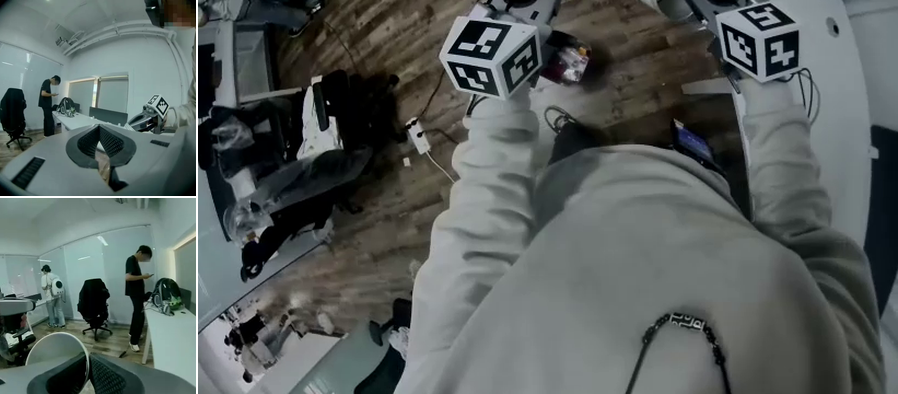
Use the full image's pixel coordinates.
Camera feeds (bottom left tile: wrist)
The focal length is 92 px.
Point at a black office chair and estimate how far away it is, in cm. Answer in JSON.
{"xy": [95, 303], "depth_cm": 150.6}
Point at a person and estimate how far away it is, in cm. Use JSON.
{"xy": [138, 292], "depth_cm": 136.2}
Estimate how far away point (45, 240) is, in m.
2.317
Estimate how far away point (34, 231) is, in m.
2.215
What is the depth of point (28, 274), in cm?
239.7
